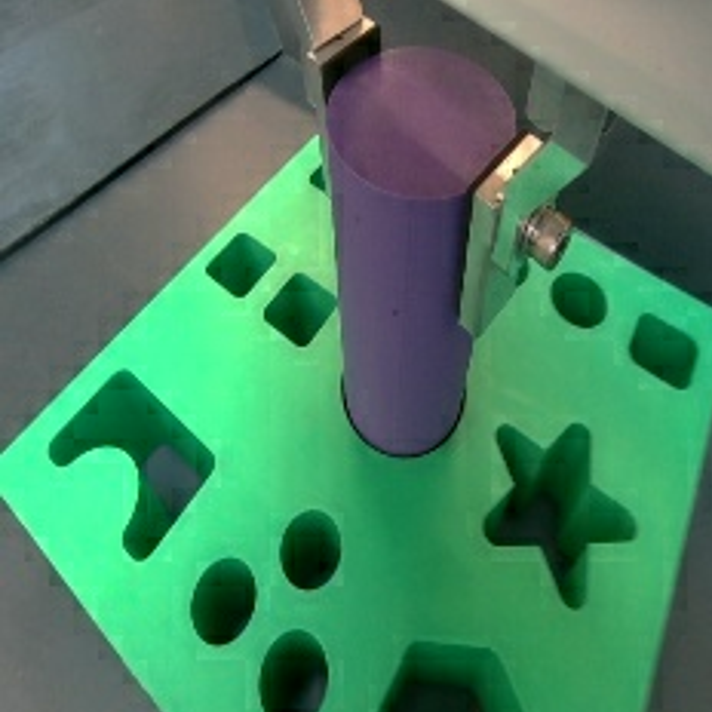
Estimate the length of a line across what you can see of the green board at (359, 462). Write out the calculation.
Physical size ≈ 24.3 cm
Edge pixels: (64, 393), (682, 538)
Apparent size = √((682 - 64)² + (538 - 393)²) = 635 px
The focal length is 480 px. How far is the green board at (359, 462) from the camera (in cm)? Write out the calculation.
Distance from the camera = focal length · physical size / apparent size = 480 · 24.3 / 635 = 18.4 cm
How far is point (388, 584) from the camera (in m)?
0.161
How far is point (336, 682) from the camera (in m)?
0.147
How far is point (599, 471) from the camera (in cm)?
18.1
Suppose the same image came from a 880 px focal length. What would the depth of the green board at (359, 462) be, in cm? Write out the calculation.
Distance from the camera = focal length · physical size / apparent size = 880 · 24.3 / 635 = 33.7 cm
